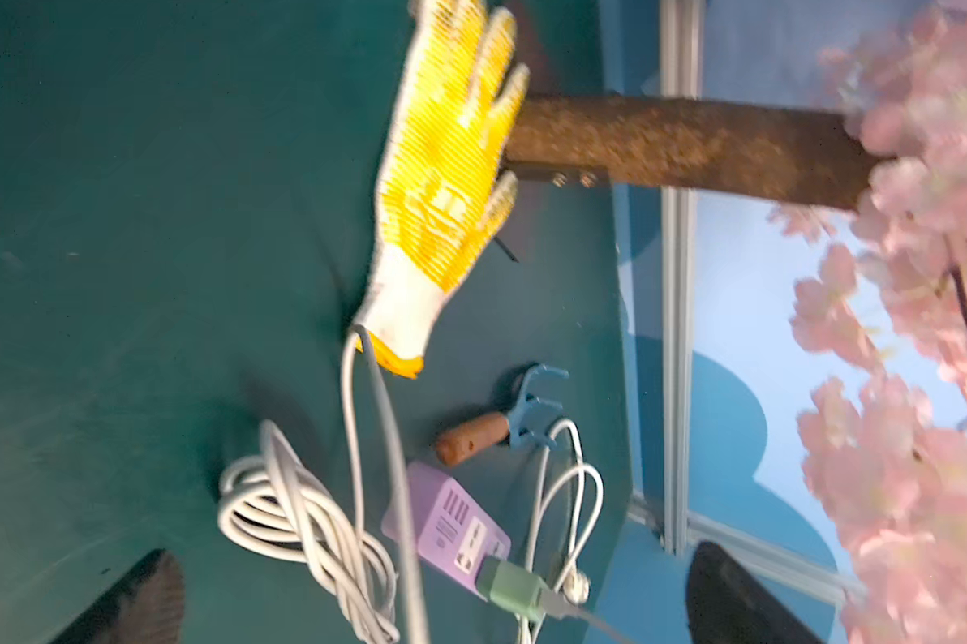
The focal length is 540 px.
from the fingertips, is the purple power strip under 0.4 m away yes
